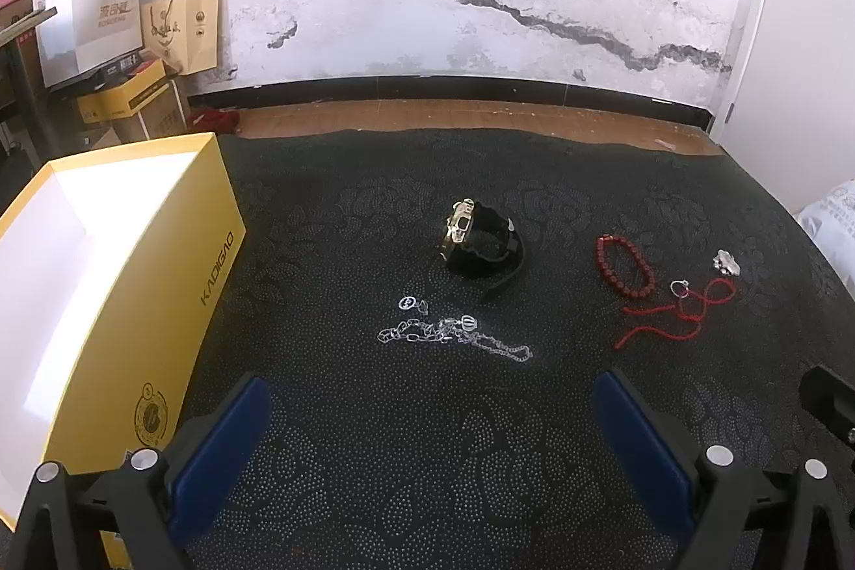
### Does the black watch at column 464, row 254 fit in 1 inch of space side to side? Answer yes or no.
no

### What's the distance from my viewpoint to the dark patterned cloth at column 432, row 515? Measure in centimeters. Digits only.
19.4

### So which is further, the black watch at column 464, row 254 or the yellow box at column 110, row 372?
black watch

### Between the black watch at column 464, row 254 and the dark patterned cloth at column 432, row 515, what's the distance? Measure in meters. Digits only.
0.184

